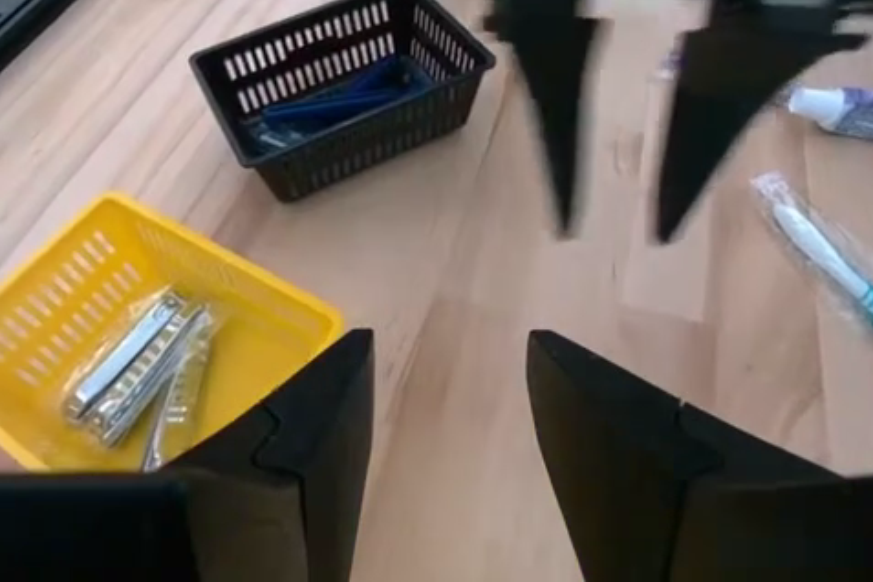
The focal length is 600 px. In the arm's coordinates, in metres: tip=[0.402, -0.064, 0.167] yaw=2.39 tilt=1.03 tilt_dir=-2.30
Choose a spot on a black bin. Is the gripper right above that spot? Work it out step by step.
Black bin: pixel (341, 88)
Where the gripper would land: (443, 567)
Gap right in the picture ≈ -0.058 m
Gap up in the picture ≈ 0.292 m
Picture right, in the arm's axes = (cos(yaw), sin(yaw)) = (cos(2.39), sin(2.39)) = (-0.731, 0.683)
Picture up, in the arm's axes = (-sin(yaw), cos(yaw)) = (-0.683, -0.731)
Move = gap right × picture right + gap up × picture up = -0.058 × (-0.731, 0.683) + 0.292 × (-0.683, -0.731) = (-0.157, -0.253) m
Target = tip + move = (0.402, -0.064) + (-0.157, -0.253) = (0.245, -0.317) m
Distance to move = √((-0.157)² + (-0.253)²) = 0.298 m
Lined up (within 0.02 m)? 0.298 ≥ 0.02, so no
